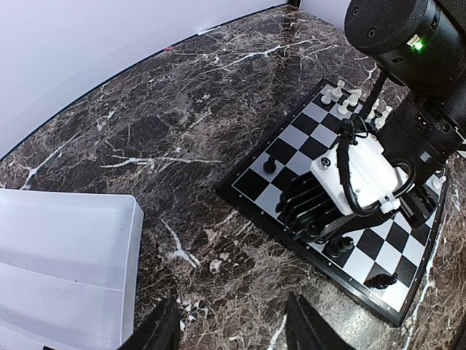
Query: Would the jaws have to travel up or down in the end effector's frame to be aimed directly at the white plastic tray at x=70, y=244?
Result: Down
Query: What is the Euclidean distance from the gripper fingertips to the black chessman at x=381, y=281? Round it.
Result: Approx. 0.22 m
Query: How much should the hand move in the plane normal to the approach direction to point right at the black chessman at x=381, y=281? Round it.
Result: Right: 0.17 m, down: 0.11 m
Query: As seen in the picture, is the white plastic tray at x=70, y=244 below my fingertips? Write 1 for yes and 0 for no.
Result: 0
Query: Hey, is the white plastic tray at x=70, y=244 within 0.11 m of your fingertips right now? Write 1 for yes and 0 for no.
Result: 0
